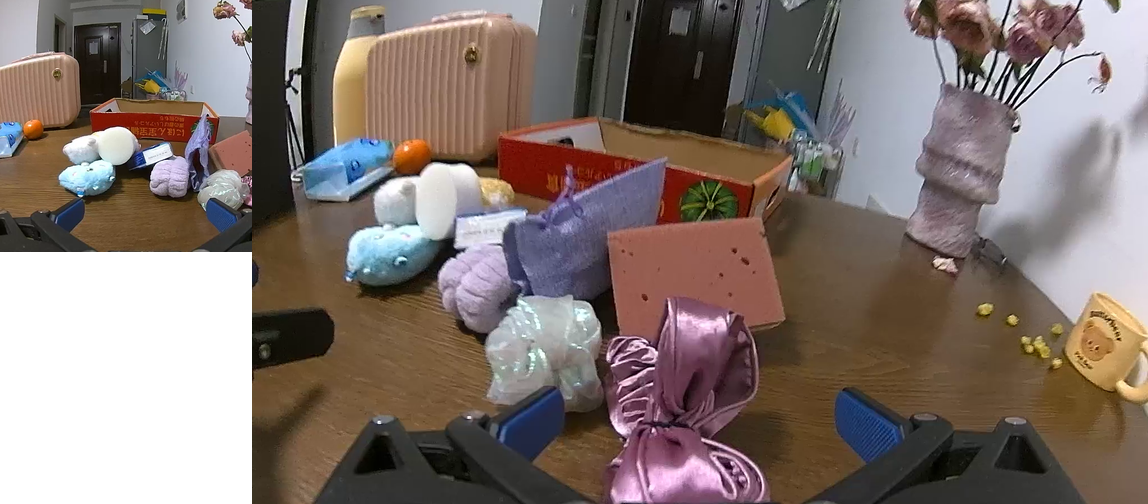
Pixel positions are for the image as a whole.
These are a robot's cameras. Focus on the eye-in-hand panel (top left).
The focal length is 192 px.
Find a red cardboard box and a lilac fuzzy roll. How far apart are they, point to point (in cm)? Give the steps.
Red cardboard box: pixel (154, 120), depth ~ 46.2 cm
Lilac fuzzy roll: pixel (170, 177), depth ~ 26.1 cm
Gap in the image plane ~ 11.4 cm
Depth gap = 46.2 - 26.1 = 20.1 cm
Total distance = sqrt(gap in the image plane**2 + depth gap**2) = sqrt(11.4**2 + 20.1**2) = 23.1 cm
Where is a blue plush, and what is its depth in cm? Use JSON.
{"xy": [87, 177], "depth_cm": 26.0}
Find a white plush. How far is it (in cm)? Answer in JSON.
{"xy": [82, 149], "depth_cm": 29.3}
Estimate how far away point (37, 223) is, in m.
0.076
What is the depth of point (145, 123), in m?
0.469
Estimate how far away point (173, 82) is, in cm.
263.1
